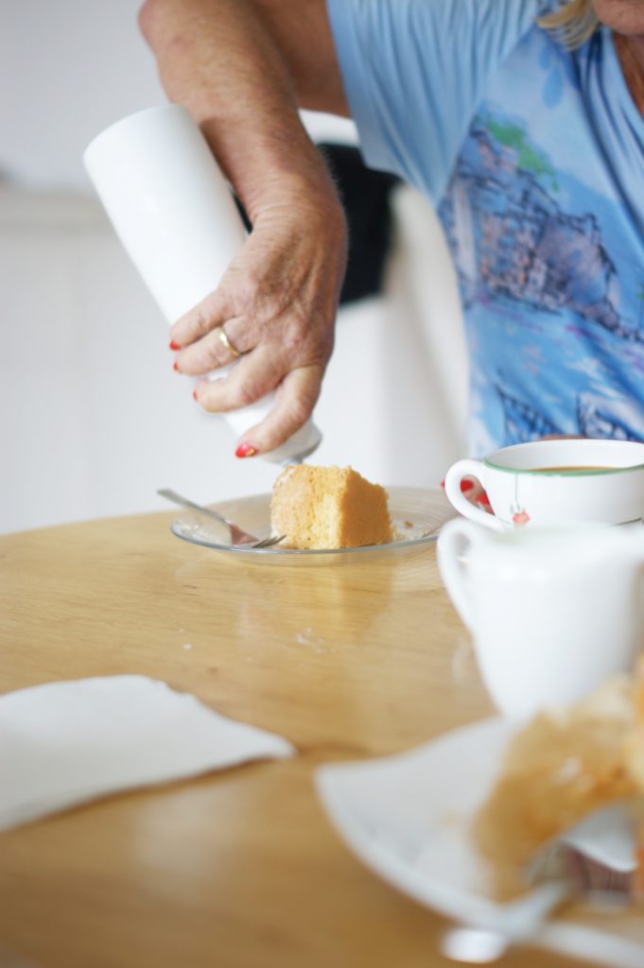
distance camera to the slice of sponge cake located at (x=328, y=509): 37.4 inches.
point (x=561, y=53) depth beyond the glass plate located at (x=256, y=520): 9.4 inches.
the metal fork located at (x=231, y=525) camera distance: 39.2 inches.
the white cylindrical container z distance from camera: 42.6 inches.
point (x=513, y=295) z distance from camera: 53.2 inches.
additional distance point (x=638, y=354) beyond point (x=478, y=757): 24.1 inches.
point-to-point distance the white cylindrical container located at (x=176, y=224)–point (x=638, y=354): 16.1 inches.
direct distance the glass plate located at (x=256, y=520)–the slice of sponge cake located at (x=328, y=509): 3.8 inches.
